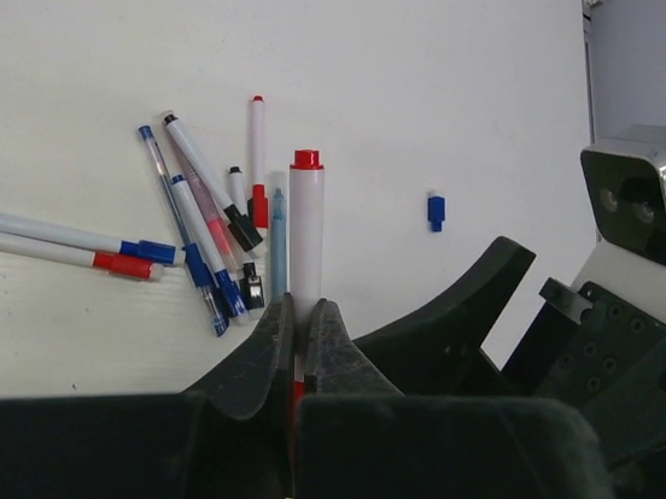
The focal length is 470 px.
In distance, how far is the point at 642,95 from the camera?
26.09 inches

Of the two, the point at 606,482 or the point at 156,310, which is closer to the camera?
the point at 606,482

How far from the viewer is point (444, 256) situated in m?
0.456

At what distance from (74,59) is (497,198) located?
0.411 meters

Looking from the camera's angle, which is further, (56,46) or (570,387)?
(56,46)

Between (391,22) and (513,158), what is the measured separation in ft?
0.673

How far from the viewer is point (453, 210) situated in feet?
1.546

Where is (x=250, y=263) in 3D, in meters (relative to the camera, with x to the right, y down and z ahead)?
(-0.059, 0.010, 0.334)

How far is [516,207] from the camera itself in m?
0.531

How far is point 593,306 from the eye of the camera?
0.170m

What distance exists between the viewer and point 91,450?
32mm

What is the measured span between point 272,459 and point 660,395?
0.106m

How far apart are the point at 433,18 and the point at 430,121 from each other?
118 millimetres

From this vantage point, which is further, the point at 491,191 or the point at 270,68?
the point at 491,191

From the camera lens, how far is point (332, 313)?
0.128m

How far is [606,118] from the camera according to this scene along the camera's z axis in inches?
27.50

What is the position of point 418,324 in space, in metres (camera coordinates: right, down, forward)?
(0.036, 0.032, 0.198)

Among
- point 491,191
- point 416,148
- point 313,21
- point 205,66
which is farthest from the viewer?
point 491,191

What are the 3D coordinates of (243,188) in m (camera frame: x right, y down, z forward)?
(-0.065, -0.044, 0.342)

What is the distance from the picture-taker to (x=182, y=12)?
13.43 inches

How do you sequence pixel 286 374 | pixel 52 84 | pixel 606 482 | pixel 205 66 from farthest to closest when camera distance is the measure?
1. pixel 205 66
2. pixel 52 84
3. pixel 286 374
4. pixel 606 482

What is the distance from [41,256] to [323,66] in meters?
0.265

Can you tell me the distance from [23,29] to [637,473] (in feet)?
1.204
